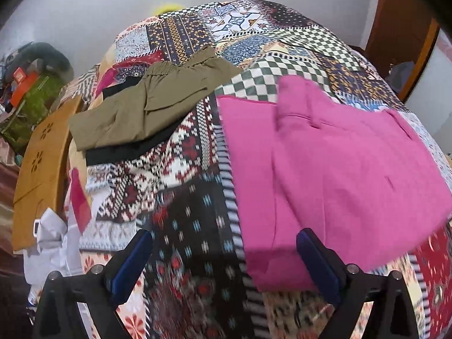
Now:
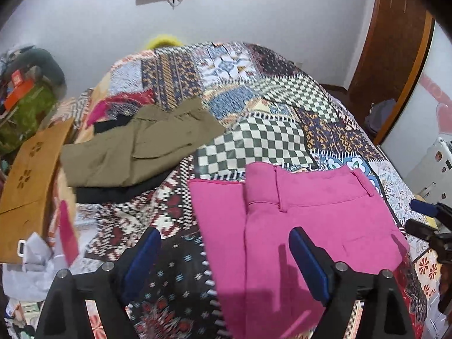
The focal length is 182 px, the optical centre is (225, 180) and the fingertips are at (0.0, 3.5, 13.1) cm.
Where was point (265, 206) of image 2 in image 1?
[298, 120]
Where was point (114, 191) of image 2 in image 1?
[126, 148]
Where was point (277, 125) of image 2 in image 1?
[298, 64]
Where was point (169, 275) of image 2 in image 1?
[185, 224]
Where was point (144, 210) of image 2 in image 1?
[159, 161]
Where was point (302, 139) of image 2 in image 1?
[326, 80]
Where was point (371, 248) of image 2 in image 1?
[419, 189]
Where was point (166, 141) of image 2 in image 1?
[179, 90]
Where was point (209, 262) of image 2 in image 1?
[235, 190]
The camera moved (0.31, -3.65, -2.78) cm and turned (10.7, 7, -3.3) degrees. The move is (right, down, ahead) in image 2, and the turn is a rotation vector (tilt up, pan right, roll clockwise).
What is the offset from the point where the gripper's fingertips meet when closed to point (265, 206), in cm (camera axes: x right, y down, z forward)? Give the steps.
Match in image 1: (298, 120)
Lens distortion: too large to triangulate
Estimated depth ≈ 16.4 cm
Right of the camera = (x − centre x) × depth / focal length = (265 − 225) × 16.4 / 182 = 3.6 cm
Down from the camera = (y − centre y) × depth / focal length = (206 − 180) × 16.4 / 182 = 2.3 cm
Offset = (right, down, depth) − fingertips = (3.6, 2.3, 16.4) − (0.0, 3.5, 13.1) = (3.6, -1.2, 3.3) cm
Would the fingertips close on that exact spot? no
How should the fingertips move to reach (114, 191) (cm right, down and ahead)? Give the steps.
Match in image 1: (126, 148)
Lens distortion: too large to triangulate
Estimated depth ≈ 28.6 cm
Right of the camera ≈ -20.3 cm
Down from the camera ≈ 1.9 cm
Offset = (right, down, depth) − fingertips = (-20.3, 1.9, 28.6) − (0.0, 3.5, 13.1) = (-20.3, -1.6, 15.5) cm
Would the fingertips close on that exact spot? no
